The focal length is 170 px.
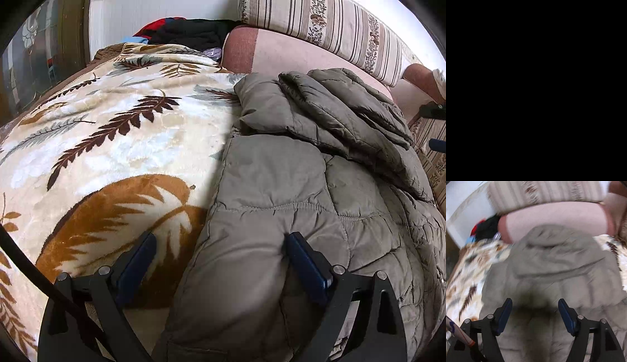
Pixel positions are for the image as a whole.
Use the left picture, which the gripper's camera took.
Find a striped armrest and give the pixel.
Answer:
[435, 156]

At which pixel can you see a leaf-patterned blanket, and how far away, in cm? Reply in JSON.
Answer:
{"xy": [111, 145], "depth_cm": 15.9}

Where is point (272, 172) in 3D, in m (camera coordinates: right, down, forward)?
(0.037, -0.010, 0.123)

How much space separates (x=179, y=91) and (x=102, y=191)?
0.230m

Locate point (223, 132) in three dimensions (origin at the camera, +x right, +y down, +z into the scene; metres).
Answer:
(0.002, -0.067, 0.207)

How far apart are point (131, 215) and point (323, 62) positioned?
65.8cm

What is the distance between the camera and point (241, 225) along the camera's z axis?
0.092 meters

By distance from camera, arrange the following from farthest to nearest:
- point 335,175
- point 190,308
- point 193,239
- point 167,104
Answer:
1. point 167,104
2. point 335,175
3. point 193,239
4. point 190,308

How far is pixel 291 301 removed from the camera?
0.067 m

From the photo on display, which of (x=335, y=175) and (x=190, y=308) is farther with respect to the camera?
(x=335, y=175)

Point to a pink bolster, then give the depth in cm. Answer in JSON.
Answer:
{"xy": [293, 52], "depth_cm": 39.1}

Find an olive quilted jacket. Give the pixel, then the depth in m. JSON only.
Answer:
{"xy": [320, 195], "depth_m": 0.116}

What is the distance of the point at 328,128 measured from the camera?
15.1 cm

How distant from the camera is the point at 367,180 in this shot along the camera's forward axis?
14.6 centimetres

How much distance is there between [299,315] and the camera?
6.0 cm

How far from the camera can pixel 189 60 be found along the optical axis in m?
0.401

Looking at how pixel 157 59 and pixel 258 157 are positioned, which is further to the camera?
pixel 157 59

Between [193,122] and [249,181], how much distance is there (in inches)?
5.28

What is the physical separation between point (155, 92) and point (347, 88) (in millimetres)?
297

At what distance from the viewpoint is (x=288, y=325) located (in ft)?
0.193

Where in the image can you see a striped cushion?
[334, 24]

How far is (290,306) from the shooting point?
6.6 centimetres
